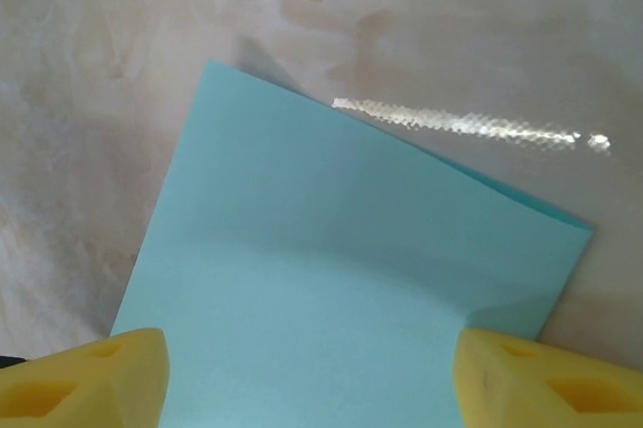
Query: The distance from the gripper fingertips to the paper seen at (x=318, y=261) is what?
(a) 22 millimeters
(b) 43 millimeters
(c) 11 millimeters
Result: (a) 22 millimeters
